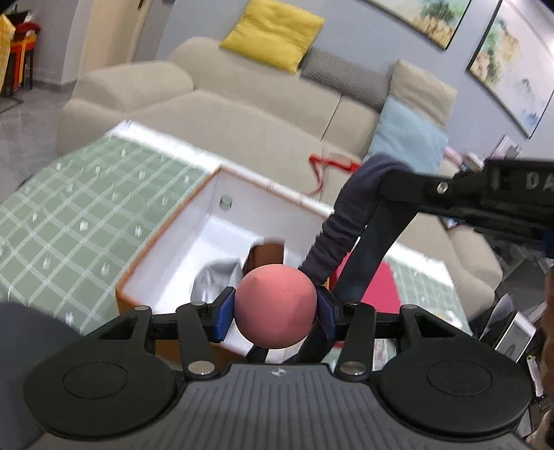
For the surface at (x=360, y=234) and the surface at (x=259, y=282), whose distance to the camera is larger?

the surface at (x=360, y=234)

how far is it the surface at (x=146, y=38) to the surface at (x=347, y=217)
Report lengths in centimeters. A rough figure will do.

300cm

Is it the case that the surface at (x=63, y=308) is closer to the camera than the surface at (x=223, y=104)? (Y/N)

Y

